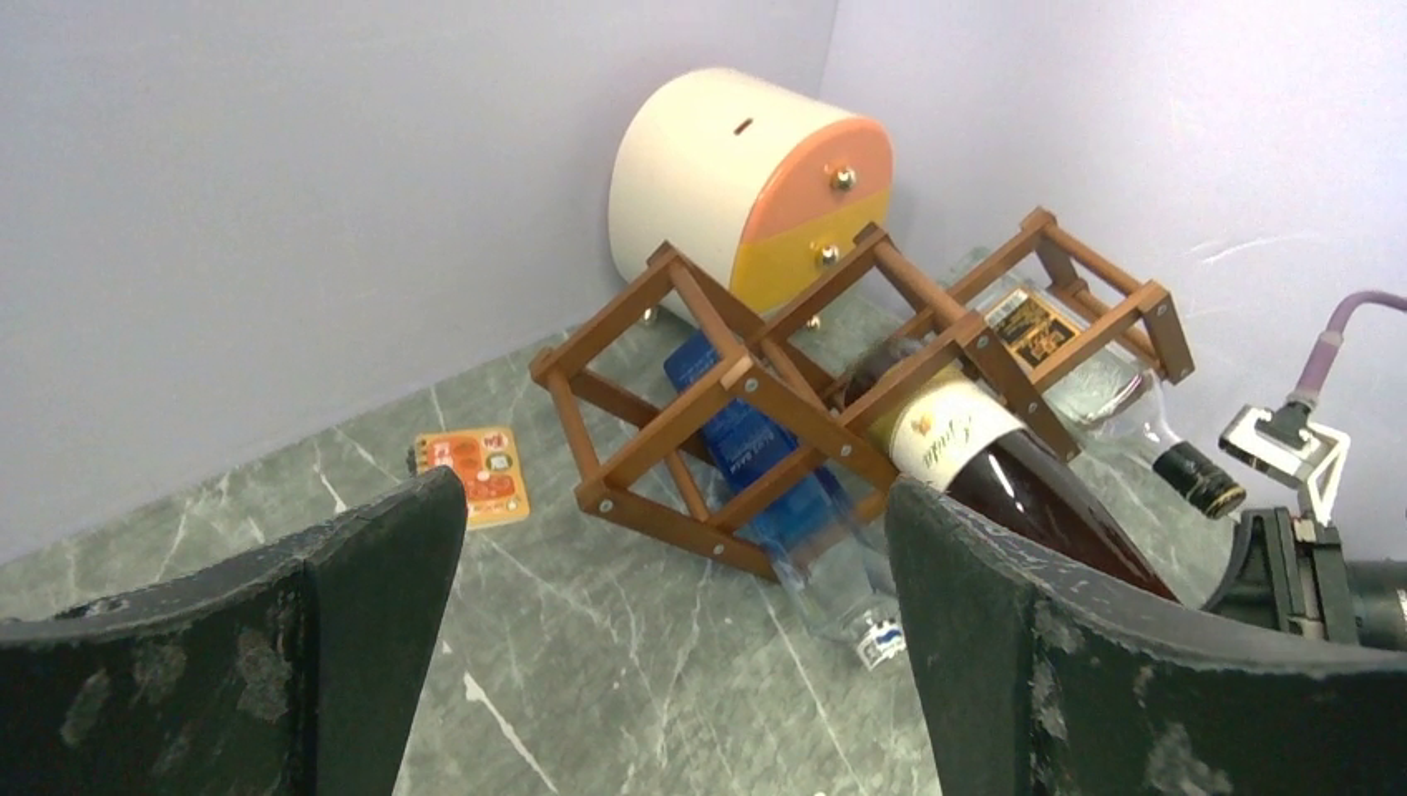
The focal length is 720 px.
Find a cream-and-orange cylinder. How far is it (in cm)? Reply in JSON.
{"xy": [754, 169], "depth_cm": 57.2}
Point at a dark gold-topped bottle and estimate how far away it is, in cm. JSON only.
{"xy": [949, 435], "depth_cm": 42.8}
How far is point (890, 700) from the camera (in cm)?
48.5
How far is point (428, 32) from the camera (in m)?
0.507
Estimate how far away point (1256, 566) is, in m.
0.331
